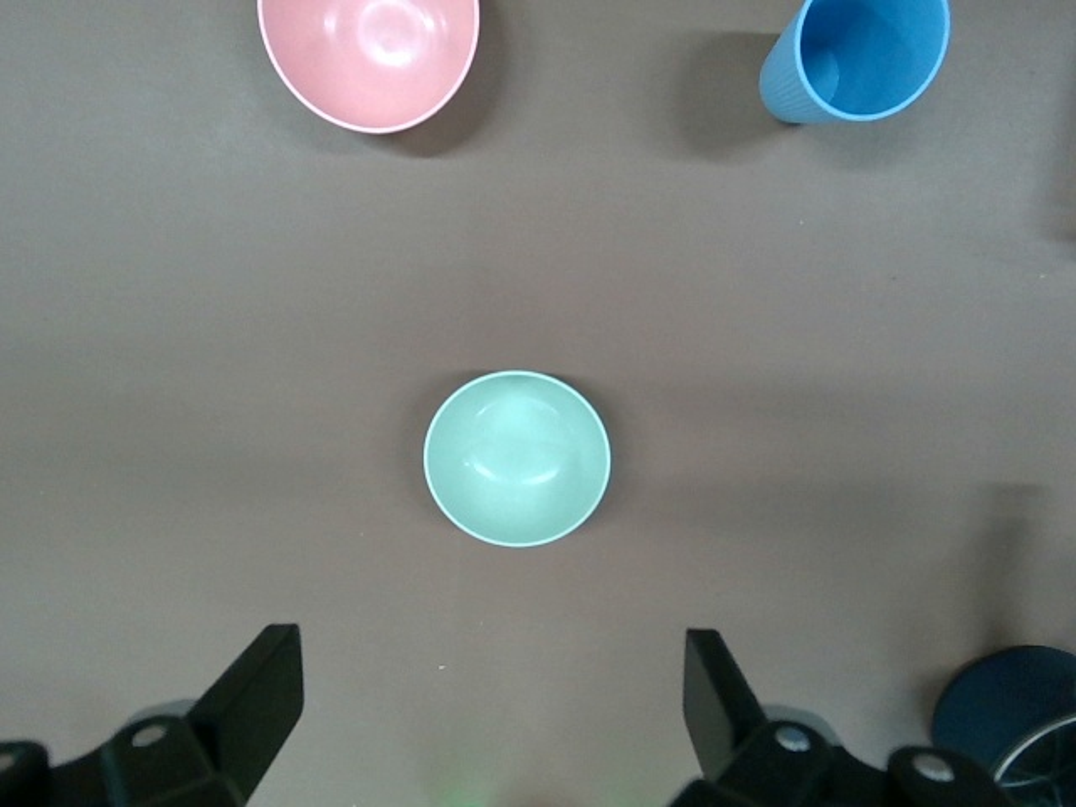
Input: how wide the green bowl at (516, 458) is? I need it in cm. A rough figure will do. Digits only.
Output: 14
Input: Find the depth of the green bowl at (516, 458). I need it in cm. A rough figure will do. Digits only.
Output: 51
